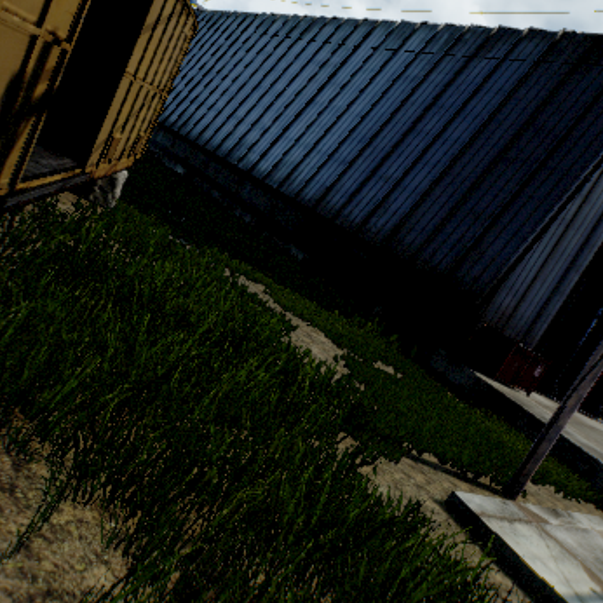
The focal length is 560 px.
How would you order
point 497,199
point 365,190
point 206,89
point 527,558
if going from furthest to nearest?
point 206,89 → point 365,190 → point 497,199 → point 527,558

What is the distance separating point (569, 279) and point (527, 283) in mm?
2069

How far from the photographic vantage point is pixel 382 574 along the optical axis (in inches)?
131

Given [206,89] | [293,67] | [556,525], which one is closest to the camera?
[556,525]

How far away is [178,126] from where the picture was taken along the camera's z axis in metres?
34.0

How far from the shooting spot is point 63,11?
4.70 metres

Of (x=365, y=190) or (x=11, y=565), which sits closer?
(x=11, y=565)

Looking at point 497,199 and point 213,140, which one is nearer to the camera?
point 497,199

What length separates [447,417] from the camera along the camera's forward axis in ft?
31.9

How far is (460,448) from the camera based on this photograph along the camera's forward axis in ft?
26.2

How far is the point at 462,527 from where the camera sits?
600 cm

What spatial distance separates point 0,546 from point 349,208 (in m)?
18.5

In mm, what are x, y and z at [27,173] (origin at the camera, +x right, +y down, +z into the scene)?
(-2897, -1373, 5874)

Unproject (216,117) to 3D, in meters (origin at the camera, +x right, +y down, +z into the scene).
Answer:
(-4.78, -10.54, 31.32)

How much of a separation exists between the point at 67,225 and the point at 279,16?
31.6 m

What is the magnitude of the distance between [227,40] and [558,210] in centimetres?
2862

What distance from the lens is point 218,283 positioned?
9.43 m

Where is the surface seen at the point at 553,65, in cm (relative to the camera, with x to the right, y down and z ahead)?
(826, -778, 1784)

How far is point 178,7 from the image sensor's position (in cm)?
936

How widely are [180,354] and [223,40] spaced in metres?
36.8

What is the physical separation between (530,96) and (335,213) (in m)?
7.54

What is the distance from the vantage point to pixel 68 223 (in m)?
7.13
